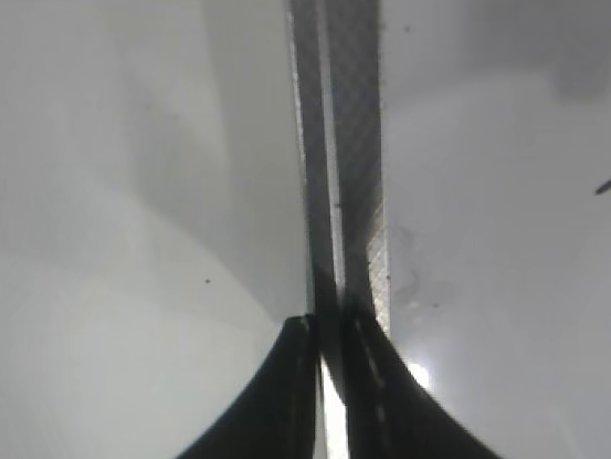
The vector from the surface at x=7, y=84 to the surface at x=433, y=153 has a length of 83 millimetres.
From the look of it, the surface at x=433, y=153 is 110 millimetres from the camera.
Measured from the camera, the surface at x=496, y=344 is 130 millimetres away.
